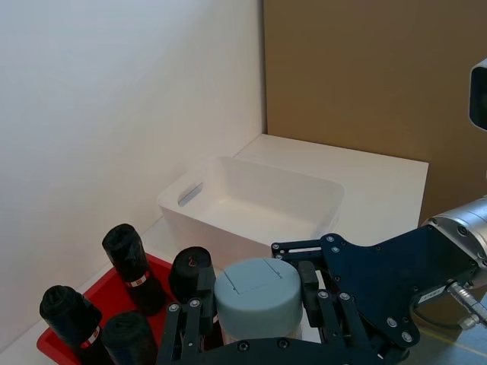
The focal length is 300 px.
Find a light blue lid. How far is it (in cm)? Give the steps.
Location: (257, 292)
Opposite edges: (216, 303), (300, 297)
Span in the image = sqrt((300 - 216)**2 + (303 - 297)**2) = 84 px
Actual span ~ 4.6 cm
Depth = focal length * actual span / span in the image = 300 * 4.6 / 84 = 16.4 cm
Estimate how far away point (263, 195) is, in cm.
63.9
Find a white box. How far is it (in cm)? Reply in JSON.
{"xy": [220, 228], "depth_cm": 45.5}
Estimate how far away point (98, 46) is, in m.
0.465
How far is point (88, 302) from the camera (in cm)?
33.7
